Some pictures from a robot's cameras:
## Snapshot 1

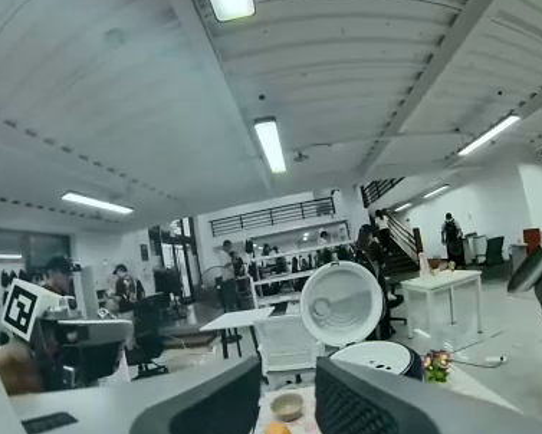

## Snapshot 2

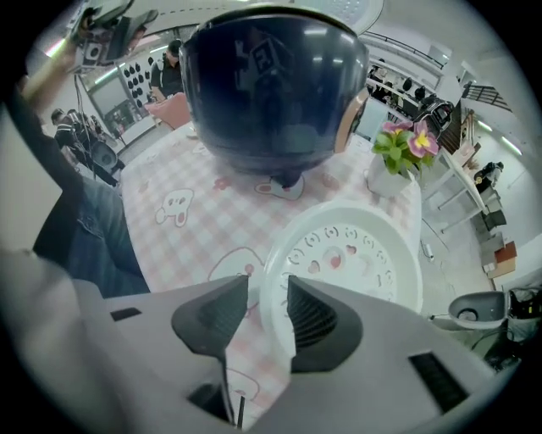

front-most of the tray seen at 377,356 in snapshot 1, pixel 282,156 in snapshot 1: the tray seen at 377,356 in snapshot 1
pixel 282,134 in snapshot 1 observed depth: 283 centimeters
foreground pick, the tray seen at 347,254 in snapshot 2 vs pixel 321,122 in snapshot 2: pixel 321,122 in snapshot 2
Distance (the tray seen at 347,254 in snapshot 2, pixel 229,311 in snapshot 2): 17 centimeters
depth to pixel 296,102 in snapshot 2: 10 centimeters
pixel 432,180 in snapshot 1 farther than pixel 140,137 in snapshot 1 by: 169 centimeters
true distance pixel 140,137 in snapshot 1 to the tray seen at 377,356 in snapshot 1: 282 centimeters
